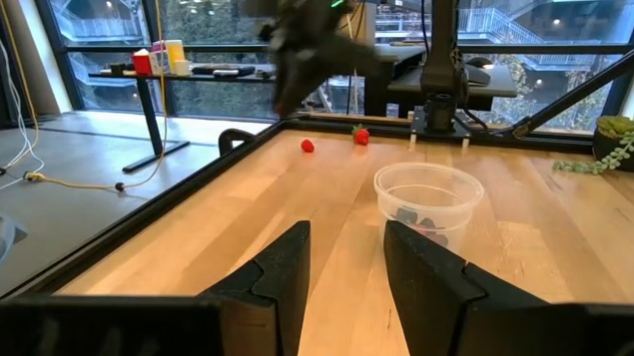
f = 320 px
So how far away from us is the point at (293, 332) in this picture? No need to be exact.
3 inches.

Need depth of the point at (300, 56) from the camera. No need to be exact.
14 inches.

Between the point at (47, 92) and the point at (529, 39), which is further from where the shot was taken?
The point at (47, 92).

